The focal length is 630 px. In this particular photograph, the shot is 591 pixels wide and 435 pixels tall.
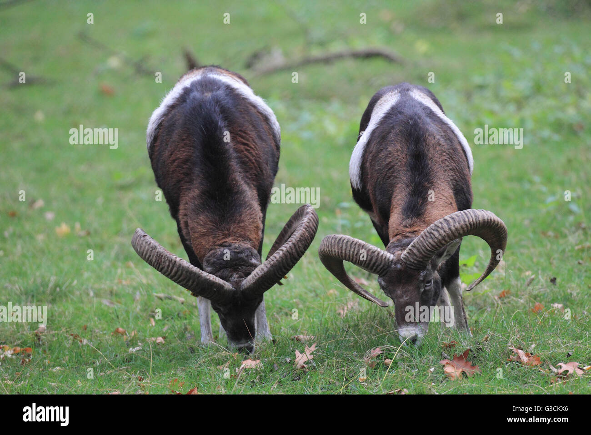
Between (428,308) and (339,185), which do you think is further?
(339,185)

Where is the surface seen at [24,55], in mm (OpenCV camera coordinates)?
(-10535, -6296, 24656)

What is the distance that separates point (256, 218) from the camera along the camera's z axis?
6.52 m

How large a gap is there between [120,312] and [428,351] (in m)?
3.92

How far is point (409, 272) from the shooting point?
577 centimetres

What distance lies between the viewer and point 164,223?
1076cm

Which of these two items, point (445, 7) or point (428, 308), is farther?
point (445, 7)

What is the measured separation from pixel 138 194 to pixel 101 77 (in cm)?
1044

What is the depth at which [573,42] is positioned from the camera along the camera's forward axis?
1852 cm

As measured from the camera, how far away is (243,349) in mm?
6270

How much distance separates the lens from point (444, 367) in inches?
226

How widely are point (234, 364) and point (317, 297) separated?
191cm

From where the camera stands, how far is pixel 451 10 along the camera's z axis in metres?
22.8

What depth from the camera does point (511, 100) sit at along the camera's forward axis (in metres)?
14.9

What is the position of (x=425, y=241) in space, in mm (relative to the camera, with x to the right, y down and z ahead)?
(1126, 211, 5508)

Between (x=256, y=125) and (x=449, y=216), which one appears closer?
(x=449, y=216)

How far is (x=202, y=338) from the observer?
23.0 feet

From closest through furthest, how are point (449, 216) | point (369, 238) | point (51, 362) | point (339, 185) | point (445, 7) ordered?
point (449, 216), point (51, 362), point (369, 238), point (339, 185), point (445, 7)

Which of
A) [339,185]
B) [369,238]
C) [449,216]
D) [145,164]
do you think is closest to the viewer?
[449,216]

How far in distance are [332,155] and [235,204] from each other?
732 centimetres

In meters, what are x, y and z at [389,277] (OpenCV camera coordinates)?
(0.86, 0.55, 5.82)

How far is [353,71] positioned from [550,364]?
1343cm

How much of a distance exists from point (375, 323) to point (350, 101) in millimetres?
10632
